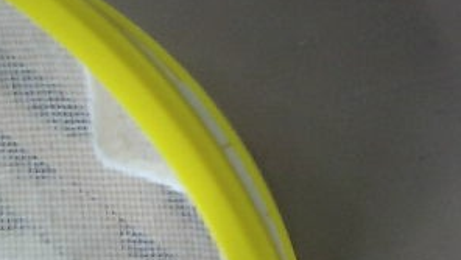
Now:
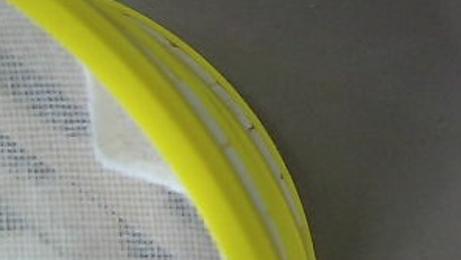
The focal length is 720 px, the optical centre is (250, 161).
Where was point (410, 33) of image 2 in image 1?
[394, 73]
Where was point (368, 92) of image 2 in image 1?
[352, 128]
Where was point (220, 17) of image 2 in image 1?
[212, 50]
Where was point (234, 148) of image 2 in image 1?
moved
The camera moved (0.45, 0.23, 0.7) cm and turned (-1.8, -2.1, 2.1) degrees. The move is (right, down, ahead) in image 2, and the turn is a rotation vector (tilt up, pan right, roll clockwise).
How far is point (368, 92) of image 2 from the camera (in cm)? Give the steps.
Same point in image 1: (352, 128)
Lens distortion: small
Without the rotation = (352, 128) rotated by (1.8, 2.1, -2.1) degrees = (378, 101)
Shift in x = 378 - 368 = 10 px
Pixels from centre = 378 - 250 = 128 px
Depth = (focal length * move right - pixels from centre * move ahead) / shift = (720 * 0.45 - 128 * 0.7) / 10 = (324 - 89.6) / 10 = 234.4 / 10 = 23.4 cm
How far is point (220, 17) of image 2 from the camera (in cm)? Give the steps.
Same point in image 1: (212, 50)
Lens distortion: small
Without the rotation = (212, 50) rotated by (1.8, 2.1, -2.1) degrees = (234, 28)
Shift in x = 234 - 220 = 14 px
Pixels from centre = 234 - 250 = -16 px
Depth = (focal length * move right - pixels from centre * move ahead) / shift = (720 * 0.45 - (-16) * 0.7) / 14 = (324 - (-11.2)) / 14 = 335.2 / 14 = 23.9 cm
